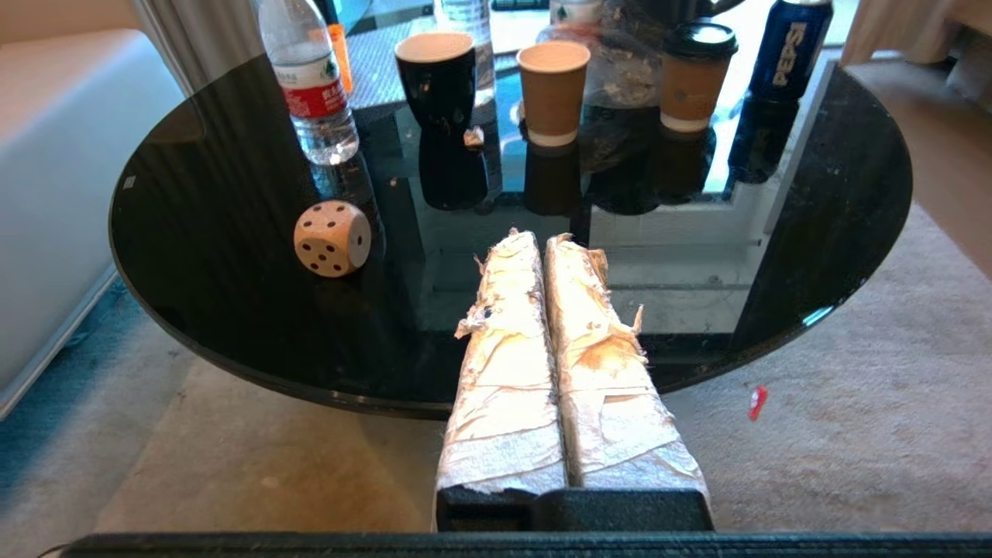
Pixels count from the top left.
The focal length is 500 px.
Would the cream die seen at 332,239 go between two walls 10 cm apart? Yes.
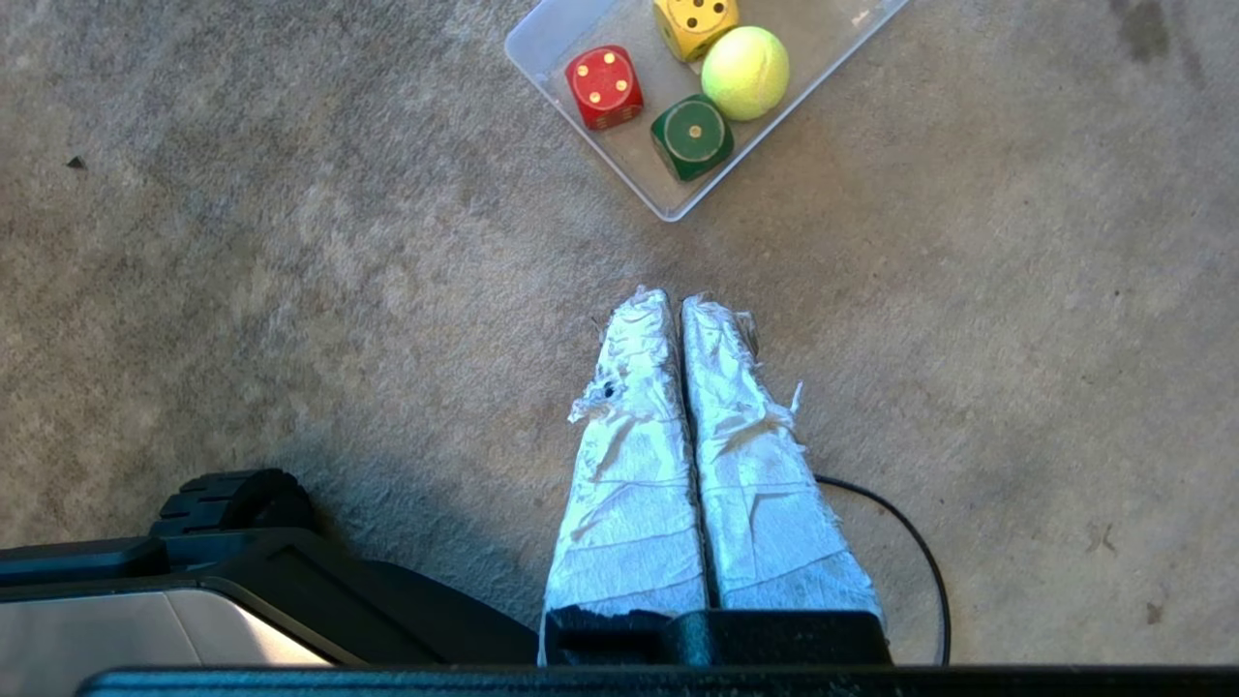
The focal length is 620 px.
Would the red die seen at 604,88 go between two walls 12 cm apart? Yes.
